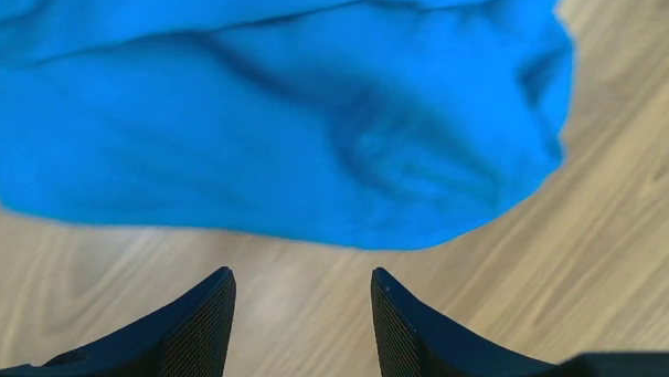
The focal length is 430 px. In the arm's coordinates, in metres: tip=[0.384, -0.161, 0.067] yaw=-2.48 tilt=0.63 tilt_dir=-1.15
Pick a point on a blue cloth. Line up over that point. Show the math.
Blue cloth: at (346, 98)
Where the gripper would land: (288, 232)
Offset right in the image ~ 0.022 m
Offset up in the image ~ 0.056 m
Image right, in the arm's axes = (cos(yaw), sin(yaw)) = (cos(-2.48), sin(-2.48)) = (-0.789, -0.614)
Image up, in the arm's axes = (-sin(yaw), cos(yaw)) = (0.614, -0.789)
Move = offset right * image right + offset up * image up = 0.022 * (-0.789, -0.614) + 0.056 * (0.614, -0.789) = (0.017, -0.058) m
Target = tip + move = (0.384, -0.161) + (0.017, -0.058) = (0.401, -0.219) m
Length of the move = sqrt(0.017**2 + (-0.058)**2) = 0.060 m
Lined up already (within 0.02 m)? 0.060 >= 0.02, so no
